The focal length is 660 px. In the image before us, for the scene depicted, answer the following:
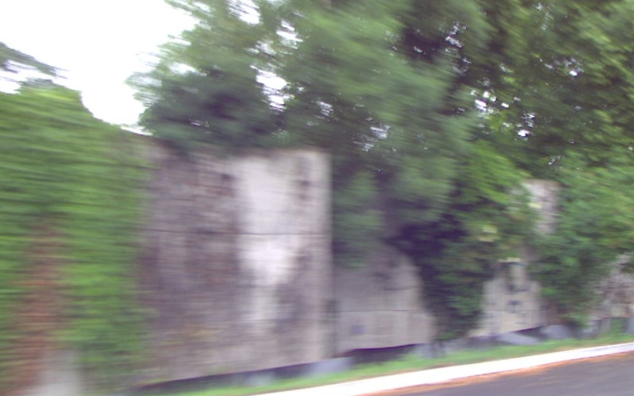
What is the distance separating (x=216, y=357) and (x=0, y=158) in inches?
194

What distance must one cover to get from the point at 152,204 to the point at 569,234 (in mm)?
9366

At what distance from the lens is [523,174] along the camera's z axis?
55.5ft

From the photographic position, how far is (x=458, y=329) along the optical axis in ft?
49.5

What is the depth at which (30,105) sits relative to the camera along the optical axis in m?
8.62

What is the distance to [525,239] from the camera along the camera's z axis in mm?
15550

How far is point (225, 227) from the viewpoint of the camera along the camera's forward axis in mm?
11782

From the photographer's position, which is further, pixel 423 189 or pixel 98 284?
pixel 423 189

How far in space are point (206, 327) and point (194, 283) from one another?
0.79 meters

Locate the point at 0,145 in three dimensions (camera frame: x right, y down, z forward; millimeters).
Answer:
(-4084, -645, 8566)

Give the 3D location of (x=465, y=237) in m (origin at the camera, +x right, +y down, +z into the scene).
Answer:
(3.26, 0.86, 14.59)

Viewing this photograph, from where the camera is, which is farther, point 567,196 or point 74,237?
point 567,196

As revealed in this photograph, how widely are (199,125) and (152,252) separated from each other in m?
2.91

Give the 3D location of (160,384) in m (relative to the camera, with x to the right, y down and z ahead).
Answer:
(-2.38, 2.74, 9.85)

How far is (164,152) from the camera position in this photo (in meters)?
11.3

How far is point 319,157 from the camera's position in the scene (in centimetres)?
1206

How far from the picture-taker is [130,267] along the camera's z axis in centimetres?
1025

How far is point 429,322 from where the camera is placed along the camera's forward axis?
1549 cm

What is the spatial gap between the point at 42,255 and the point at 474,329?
33.3 feet

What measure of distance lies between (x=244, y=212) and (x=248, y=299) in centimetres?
152

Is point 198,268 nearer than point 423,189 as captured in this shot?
Yes

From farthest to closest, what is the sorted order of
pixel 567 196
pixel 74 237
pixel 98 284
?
pixel 567 196 → pixel 98 284 → pixel 74 237

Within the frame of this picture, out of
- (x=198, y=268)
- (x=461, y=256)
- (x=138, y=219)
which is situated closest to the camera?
(x=138, y=219)
